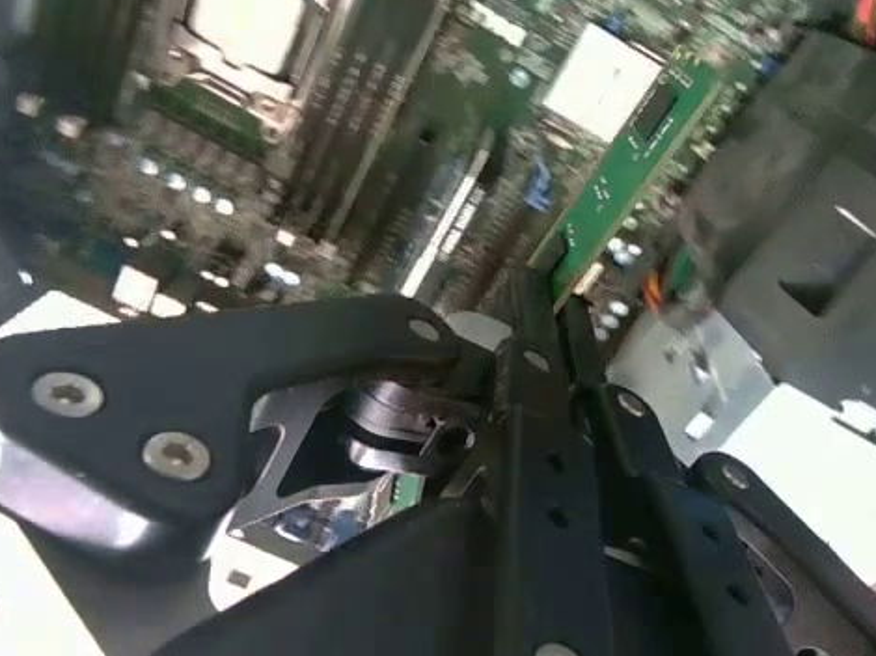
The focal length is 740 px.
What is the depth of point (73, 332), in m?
0.081
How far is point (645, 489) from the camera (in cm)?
10.3
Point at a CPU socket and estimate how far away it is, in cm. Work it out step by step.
Location: (256, 2)
Edge pixels: (159, 3), (335, 43)
Size in pixels = √((335 - 159)² + (43 - 3)²) = 180 px
Physical size ≈ 8.2 cm
Depth = focal length · physical size / size in pixels = 740 · 8.2 / 180 = 33.7 cm
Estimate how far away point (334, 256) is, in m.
0.394
